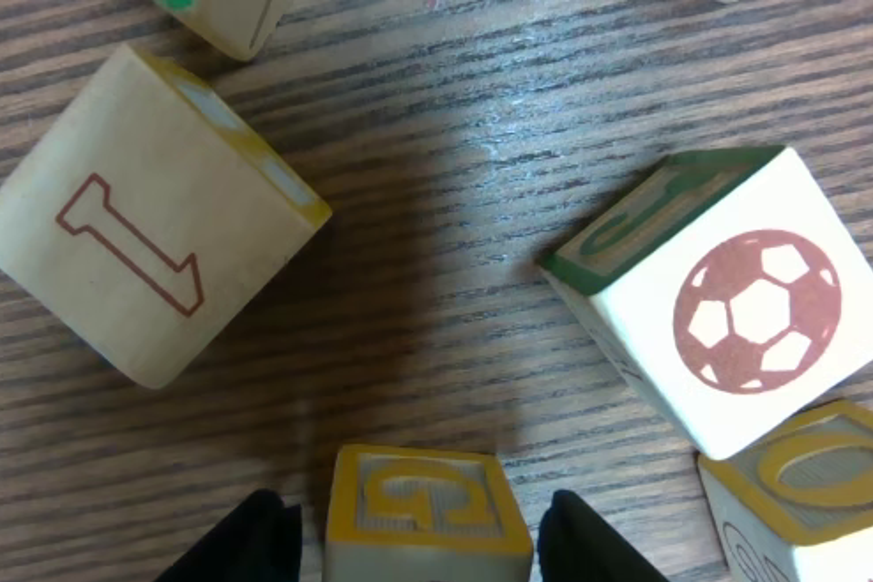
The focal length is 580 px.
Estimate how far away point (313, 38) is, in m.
0.092
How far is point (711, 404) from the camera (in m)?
0.076
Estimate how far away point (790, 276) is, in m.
0.071
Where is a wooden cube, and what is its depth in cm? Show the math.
Location: (149, 214)
Endpoints: (49, 129), (244, 301)
Size in pixels = √((244 - 49)² + (301 - 129)²) = 260 px
True size ≈ 2.9 cm
Distance from the camera = focal length · true size / size in pixels = 580 · 2.9 / 260 = 6.5 cm
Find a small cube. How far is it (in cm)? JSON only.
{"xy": [714, 282], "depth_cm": 7.1}
